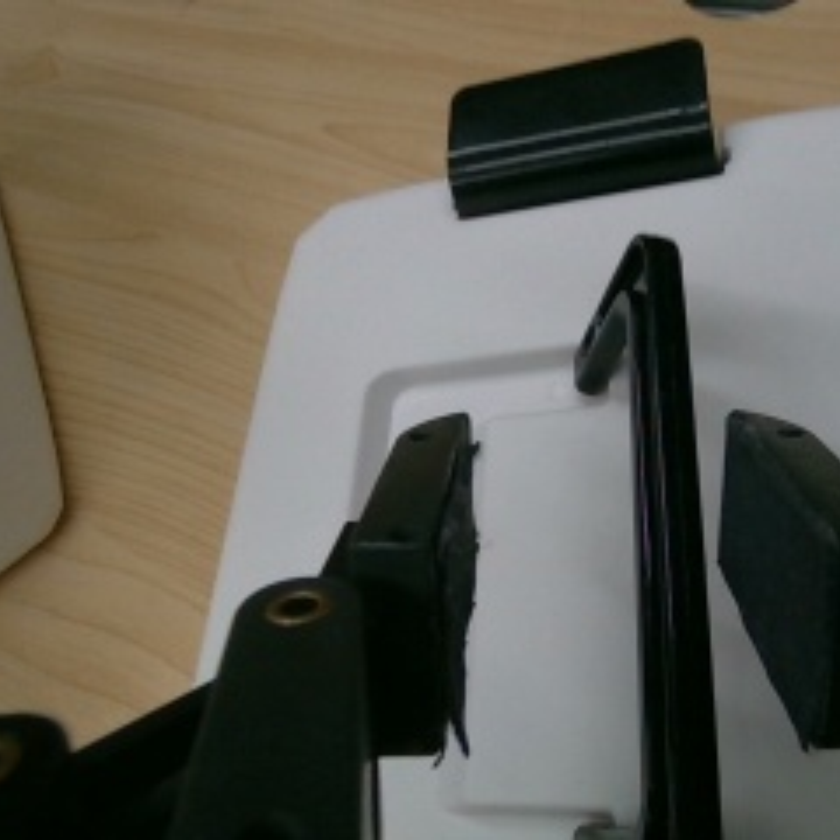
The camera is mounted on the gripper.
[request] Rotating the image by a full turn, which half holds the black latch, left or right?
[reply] Right.
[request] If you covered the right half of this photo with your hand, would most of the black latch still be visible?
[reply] No.
